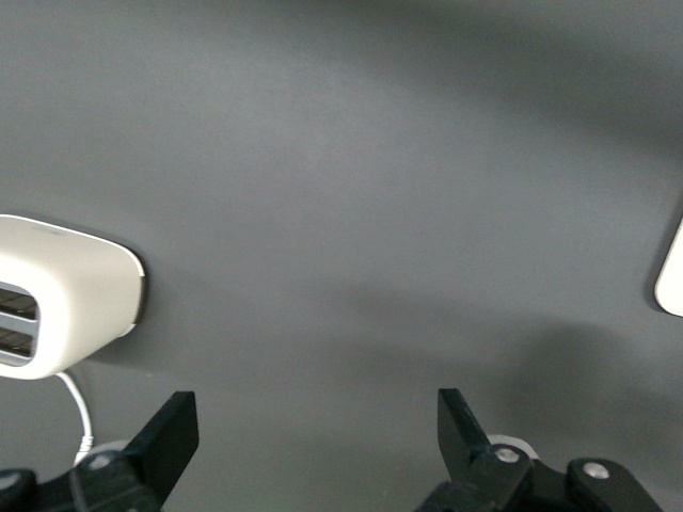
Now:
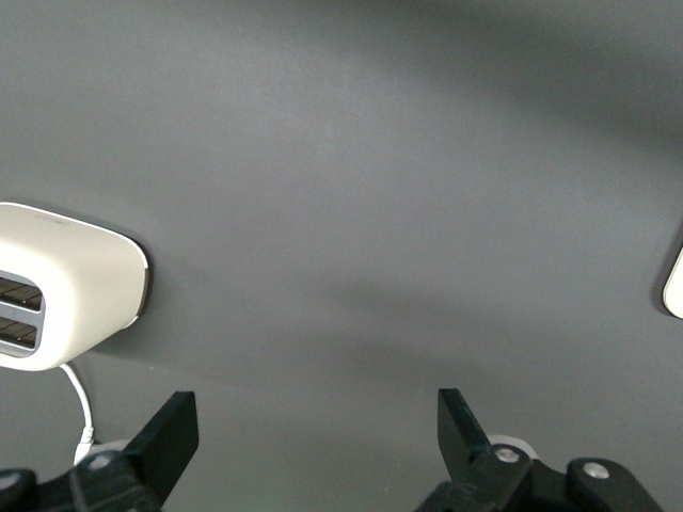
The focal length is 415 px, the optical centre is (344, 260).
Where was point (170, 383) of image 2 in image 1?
[168, 390]
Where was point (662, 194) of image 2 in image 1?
[651, 192]
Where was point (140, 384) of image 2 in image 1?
[138, 392]
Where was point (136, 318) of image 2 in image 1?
[132, 326]
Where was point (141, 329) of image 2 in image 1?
[138, 336]
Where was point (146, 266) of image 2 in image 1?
[142, 274]
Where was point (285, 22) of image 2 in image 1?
[273, 32]
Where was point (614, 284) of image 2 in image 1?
[606, 282]
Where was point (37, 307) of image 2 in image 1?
[33, 316]
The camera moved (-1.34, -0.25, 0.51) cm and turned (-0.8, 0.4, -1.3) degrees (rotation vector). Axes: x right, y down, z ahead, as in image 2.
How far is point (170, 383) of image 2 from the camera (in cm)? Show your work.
Same point in image 1: (168, 390)
Lens distortion: small
Corrected for the turn = (168, 390) rotated by (0.8, -0.4, 1.3) degrees = (162, 380)
Parallax in x = 162 - 170 = -8 px, too small to triangulate
Estimated depth ≈ 59.9 cm
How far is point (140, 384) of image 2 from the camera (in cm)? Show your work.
Same point in image 1: (138, 392)
Lens distortion: small
Corrected for the turn = (138, 392) rotated by (0.8, -0.4, 1.3) degrees = (132, 381)
Parallax in x = 132 - 140 = -8 px, too small to triangulate
Estimated depth ≈ 60.1 cm
